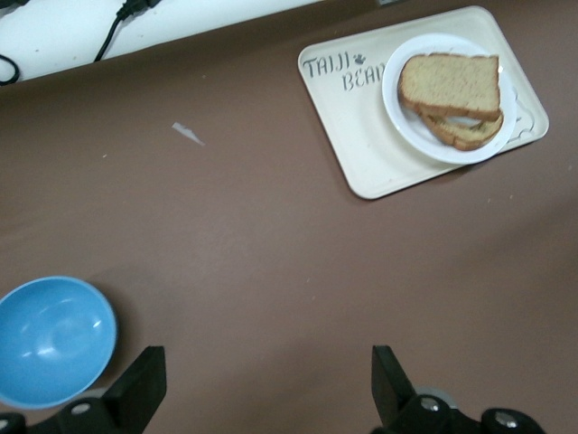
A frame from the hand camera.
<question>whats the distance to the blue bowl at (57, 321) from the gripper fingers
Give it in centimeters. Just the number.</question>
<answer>36</answer>
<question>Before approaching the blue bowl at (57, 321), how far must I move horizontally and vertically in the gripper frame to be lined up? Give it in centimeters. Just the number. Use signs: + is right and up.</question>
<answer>(-27, -8)</answer>
